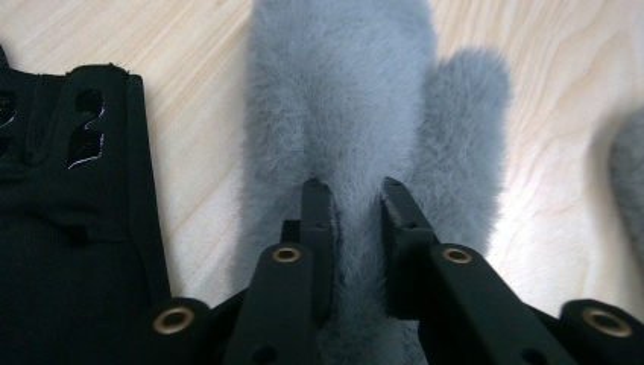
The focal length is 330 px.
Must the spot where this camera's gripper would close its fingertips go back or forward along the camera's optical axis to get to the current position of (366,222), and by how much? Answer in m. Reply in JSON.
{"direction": "back", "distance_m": 0.022}

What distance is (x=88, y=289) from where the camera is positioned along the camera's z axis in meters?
0.100

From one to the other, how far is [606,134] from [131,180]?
8.03 inches

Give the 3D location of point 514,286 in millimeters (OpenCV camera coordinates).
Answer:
(72, 39, 123)

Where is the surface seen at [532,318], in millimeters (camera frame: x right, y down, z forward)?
(34, 22, 53)

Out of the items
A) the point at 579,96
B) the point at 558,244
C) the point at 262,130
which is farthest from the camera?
the point at 579,96

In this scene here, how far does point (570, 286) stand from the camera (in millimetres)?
124

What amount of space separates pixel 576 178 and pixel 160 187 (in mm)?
174

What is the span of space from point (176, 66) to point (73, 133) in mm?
52

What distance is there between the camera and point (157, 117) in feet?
0.453

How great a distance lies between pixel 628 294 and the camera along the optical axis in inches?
4.91

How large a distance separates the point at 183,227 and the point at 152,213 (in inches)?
0.45

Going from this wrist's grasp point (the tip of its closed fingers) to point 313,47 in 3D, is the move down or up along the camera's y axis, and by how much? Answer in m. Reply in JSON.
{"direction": "up", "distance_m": 0.051}

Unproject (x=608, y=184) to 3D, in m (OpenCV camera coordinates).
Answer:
(0.124, 0.001, 0.142)

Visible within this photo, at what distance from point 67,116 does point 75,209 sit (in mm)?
37

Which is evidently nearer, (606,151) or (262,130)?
(262,130)

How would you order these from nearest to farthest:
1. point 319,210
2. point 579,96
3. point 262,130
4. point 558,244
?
point 319,210
point 262,130
point 558,244
point 579,96

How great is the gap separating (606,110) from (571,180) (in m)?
0.047

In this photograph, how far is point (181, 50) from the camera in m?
0.151

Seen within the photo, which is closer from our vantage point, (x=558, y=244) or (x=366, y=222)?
(x=366, y=222)

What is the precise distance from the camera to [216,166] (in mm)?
132

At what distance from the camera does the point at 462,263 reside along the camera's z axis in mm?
69

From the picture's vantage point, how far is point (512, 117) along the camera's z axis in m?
0.152

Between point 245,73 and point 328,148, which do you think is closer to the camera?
point 328,148

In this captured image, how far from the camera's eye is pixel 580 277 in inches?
4.95

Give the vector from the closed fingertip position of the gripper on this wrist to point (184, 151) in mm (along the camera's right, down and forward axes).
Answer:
(-65, -20, 20)

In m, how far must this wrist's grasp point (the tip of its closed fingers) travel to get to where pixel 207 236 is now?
0.054
